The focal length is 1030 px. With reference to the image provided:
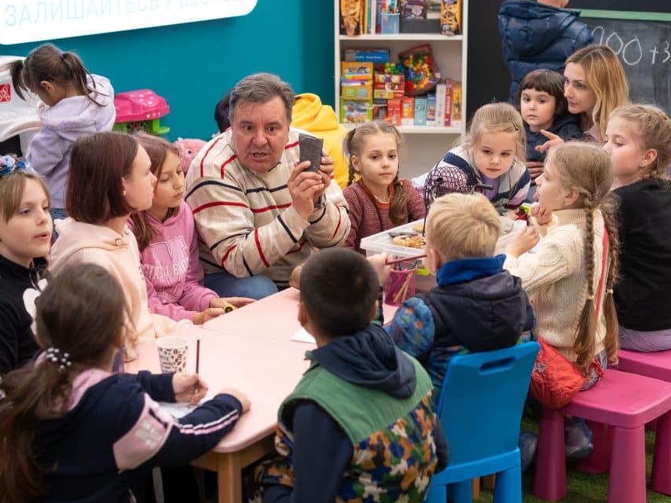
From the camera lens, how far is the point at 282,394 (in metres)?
2.48

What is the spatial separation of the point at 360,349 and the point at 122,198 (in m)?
0.97

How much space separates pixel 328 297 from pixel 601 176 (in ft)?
4.32

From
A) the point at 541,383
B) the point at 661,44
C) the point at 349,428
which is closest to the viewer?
the point at 349,428

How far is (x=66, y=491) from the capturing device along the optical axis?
6.86 ft

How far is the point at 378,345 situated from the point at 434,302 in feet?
1.52

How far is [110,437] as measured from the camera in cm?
206

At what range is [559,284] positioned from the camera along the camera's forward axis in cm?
317

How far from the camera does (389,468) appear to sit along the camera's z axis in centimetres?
217

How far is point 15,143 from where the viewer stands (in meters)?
4.88

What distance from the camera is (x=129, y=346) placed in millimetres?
2680

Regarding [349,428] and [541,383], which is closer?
[349,428]

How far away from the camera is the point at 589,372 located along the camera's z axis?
10.5 ft

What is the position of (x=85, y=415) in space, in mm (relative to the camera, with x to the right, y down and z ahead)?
(-501, 328, 2048)

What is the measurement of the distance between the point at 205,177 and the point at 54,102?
1.02 metres

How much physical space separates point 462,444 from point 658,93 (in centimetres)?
371

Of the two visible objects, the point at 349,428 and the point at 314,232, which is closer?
the point at 349,428

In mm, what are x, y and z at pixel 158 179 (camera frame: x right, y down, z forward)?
(-549, -223, 3185)

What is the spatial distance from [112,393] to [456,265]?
96 cm

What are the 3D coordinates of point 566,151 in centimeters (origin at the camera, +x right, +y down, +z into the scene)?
(71, -31, 316)

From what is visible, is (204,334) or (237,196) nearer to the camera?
(204,334)

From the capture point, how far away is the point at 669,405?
3.23m

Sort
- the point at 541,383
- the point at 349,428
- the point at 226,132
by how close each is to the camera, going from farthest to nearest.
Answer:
the point at 226,132 → the point at 541,383 → the point at 349,428
